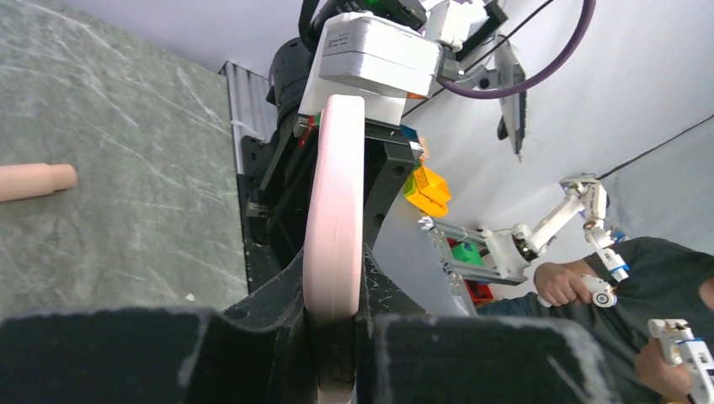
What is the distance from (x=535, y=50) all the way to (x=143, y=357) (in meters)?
1.314

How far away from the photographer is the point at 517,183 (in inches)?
77.62

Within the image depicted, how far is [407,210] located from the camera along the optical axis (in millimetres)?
875

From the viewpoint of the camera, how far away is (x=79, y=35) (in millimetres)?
491

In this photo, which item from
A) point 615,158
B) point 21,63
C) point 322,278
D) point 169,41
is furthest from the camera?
point 615,158

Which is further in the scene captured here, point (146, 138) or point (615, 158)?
point (615, 158)

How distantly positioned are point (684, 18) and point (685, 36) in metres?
0.112

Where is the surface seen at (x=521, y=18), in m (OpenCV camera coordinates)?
(0.445, -0.501, 0.969)

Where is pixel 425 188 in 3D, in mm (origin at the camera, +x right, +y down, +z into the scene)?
(170, -38, 893)

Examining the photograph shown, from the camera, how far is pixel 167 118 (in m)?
0.521

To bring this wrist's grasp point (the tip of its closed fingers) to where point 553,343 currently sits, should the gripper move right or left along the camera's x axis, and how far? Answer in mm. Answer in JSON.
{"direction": "right", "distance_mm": 24}

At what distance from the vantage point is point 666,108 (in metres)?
1.616

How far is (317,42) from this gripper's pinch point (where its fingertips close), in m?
0.160

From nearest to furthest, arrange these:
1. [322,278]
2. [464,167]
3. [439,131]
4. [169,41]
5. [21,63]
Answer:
[322,278]
[21,63]
[169,41]
[439,131]
[464,167]

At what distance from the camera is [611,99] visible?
145.7cm

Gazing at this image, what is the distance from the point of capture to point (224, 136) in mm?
580

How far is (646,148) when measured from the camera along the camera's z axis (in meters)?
1.975

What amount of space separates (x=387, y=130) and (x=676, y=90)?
188.9cm

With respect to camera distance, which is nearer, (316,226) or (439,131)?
(316,226)

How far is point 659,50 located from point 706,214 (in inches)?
41.80

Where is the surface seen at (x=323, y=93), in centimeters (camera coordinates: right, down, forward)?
(-1.6, -5.5, 18.0)

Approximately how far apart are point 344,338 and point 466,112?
1316 mm

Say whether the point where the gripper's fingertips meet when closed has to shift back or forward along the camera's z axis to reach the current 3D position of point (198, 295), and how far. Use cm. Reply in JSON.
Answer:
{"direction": "forward", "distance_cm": 26.5}

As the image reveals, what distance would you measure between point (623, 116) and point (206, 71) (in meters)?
1.747

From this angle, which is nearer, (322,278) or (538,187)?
(322,278)

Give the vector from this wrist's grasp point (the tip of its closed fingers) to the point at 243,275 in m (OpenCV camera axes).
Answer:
(-0.139, 0.075, 0.319)

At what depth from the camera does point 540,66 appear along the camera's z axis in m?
1.178
